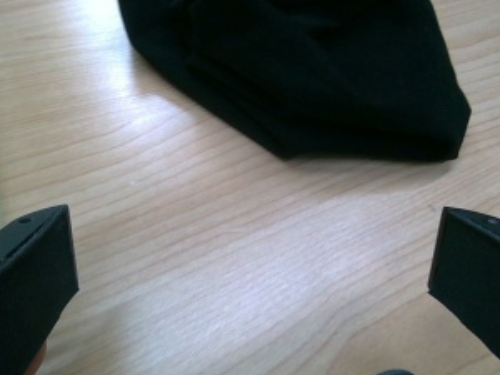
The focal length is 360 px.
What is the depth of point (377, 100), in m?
0.129
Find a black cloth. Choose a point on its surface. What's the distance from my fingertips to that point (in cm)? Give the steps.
Where the fingertips would meet: at (249, 219), depth ≈ 11.4 cm
Black cloth: at (320, 70), depth ≈ 13.1 cm
Ahead = object depth - fingertip depth = 13.1 - 11.4 = 1.7 cm
Right of the fingertips ≈ 2.7 cm
Down from the fingertips ≈ -5.2 cm
Distance = √(ahead² + right² + down²) = √(1.7² + 2.7² + (-5.2)²) = 6.1 cm
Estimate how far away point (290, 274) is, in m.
0.121
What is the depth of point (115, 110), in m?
0.171
